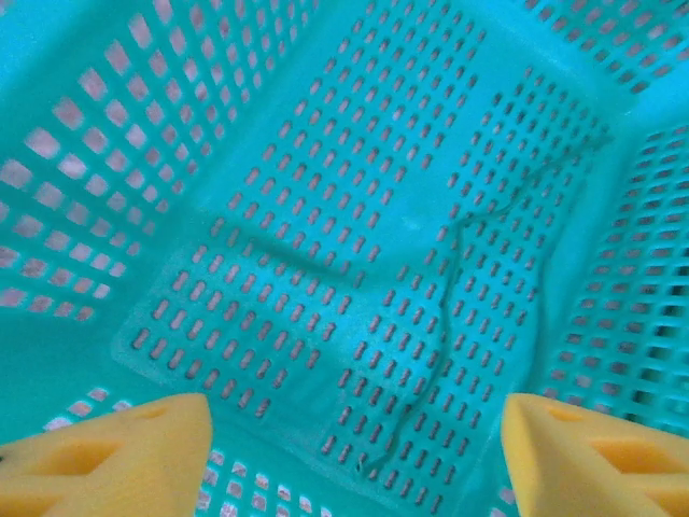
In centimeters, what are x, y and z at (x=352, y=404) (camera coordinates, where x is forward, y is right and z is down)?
(20.4, 0.1, 7.0)

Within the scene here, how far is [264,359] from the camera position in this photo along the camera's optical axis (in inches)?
7.74

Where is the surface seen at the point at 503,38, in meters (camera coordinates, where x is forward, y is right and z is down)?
(0.255, 0.093, -0.134)

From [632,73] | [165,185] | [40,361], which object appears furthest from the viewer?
[632,73]

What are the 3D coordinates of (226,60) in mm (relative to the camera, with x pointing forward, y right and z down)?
(167, -49, -79)

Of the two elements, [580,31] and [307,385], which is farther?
[580,31]

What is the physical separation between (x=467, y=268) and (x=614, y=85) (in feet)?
0.495

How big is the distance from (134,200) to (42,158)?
0.048 m

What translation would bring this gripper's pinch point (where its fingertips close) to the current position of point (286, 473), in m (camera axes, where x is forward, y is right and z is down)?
(0.088, -0.028, 0.057)

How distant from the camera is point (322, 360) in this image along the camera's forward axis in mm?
203

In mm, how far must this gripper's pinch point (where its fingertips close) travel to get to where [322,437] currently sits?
117

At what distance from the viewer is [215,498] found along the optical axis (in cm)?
14.5

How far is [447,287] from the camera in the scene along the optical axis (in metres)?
0.224

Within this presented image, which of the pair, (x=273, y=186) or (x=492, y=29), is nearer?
(x=273, y=186)

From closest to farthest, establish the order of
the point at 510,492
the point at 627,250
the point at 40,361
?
the point at 40,361, the point at 510,492, the point at 627,250

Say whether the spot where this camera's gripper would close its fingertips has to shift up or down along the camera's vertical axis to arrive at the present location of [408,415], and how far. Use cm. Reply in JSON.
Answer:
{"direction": "down", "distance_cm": 4.2}

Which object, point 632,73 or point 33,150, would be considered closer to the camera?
point 33,150

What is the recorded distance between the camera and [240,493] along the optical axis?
154 millimetres

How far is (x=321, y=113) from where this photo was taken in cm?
22.1

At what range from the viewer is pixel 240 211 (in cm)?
20.4

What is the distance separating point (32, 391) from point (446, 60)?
24.9 centimetres

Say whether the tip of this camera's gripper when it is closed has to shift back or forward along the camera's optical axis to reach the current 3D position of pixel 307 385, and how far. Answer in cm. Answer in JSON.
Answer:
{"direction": "forward", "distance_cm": 10.7}

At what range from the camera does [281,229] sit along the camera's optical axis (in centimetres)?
20.8

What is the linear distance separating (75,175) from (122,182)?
0.022 m

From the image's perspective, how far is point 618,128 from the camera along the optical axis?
264mm

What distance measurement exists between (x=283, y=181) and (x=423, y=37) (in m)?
0.121

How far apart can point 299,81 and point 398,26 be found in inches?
2.84
